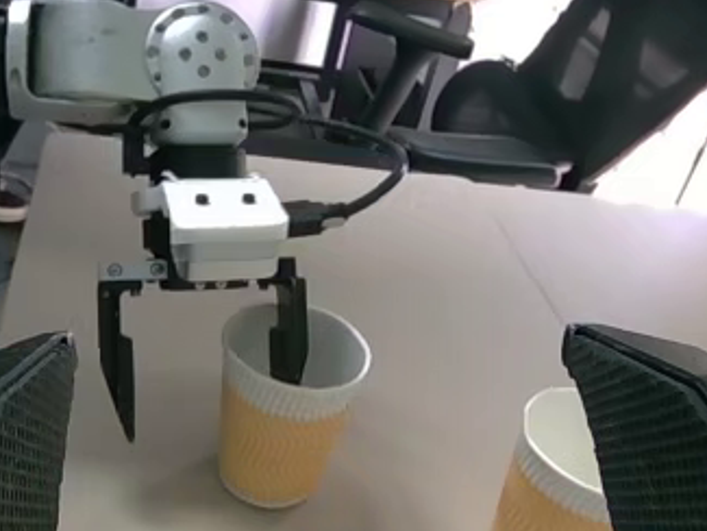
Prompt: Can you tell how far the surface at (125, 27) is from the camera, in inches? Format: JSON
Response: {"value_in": 15.3}

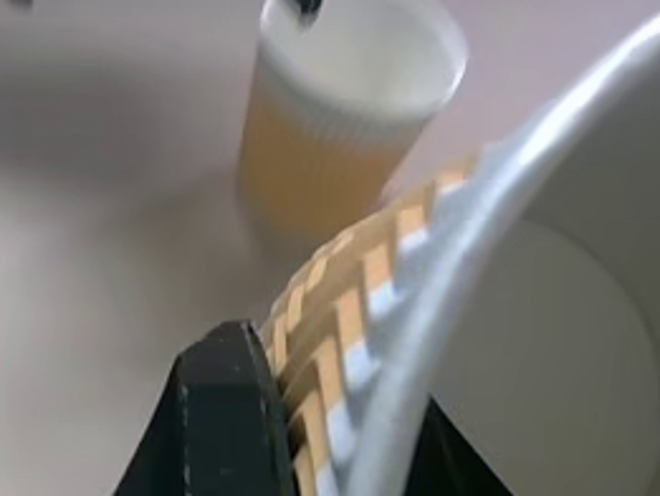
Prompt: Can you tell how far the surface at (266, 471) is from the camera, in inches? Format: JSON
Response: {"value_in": 2.6}

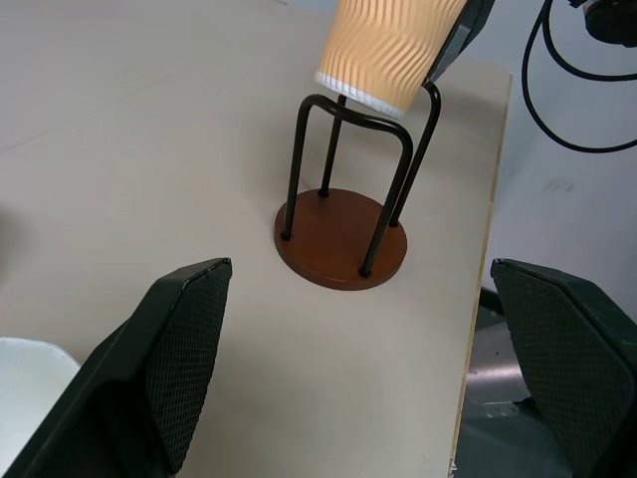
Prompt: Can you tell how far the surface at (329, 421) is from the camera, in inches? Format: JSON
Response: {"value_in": 7.7}

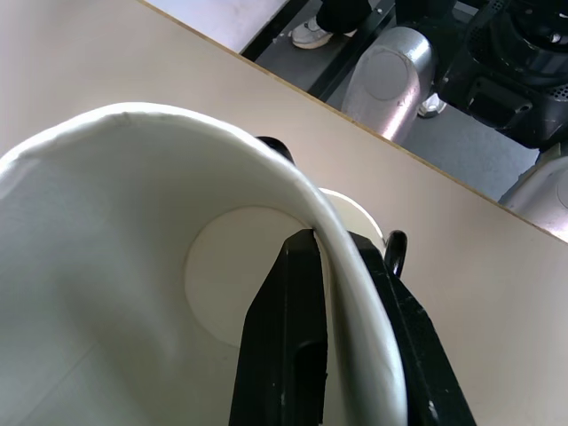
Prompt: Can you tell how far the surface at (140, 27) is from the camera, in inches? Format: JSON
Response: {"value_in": 12.3}

